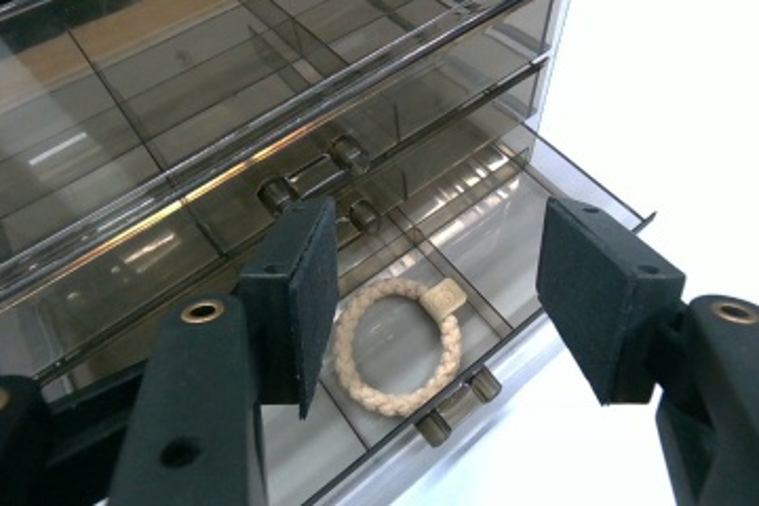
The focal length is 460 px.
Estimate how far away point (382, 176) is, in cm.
17.1
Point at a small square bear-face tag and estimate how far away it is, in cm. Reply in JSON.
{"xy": [441, 300], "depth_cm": 20.2}
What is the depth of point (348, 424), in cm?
18.5
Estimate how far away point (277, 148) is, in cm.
13.0
